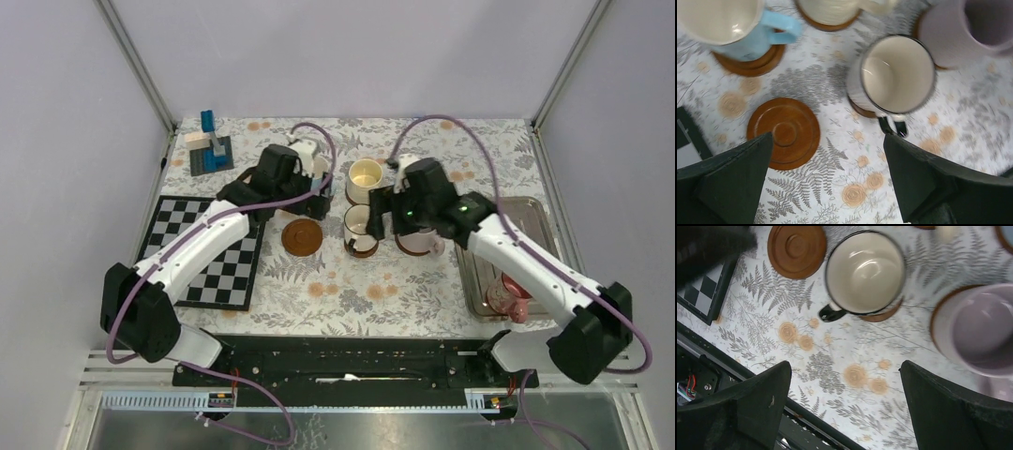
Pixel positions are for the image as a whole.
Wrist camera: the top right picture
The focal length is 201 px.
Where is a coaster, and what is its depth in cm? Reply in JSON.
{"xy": [751, 65], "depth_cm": 29.1}
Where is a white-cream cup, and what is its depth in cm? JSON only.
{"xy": [896, 75], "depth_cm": 29.6}
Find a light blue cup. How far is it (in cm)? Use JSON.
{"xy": [722, 23], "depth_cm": 18.4}
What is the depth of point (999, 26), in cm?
26.1
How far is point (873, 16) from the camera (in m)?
0.319
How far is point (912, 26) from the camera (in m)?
0.326
